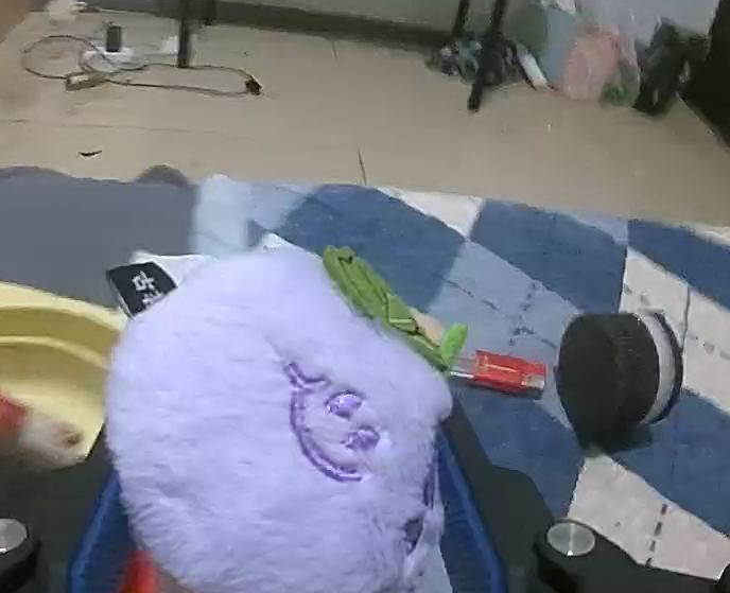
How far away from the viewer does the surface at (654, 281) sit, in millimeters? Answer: 506 mm
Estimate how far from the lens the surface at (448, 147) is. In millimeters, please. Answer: 1708 mm
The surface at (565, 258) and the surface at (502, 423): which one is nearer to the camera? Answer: the surface at (502, 423)
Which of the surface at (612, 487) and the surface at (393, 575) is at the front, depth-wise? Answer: the surface at (393, 575)
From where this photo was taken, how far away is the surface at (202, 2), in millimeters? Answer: 1976 mm
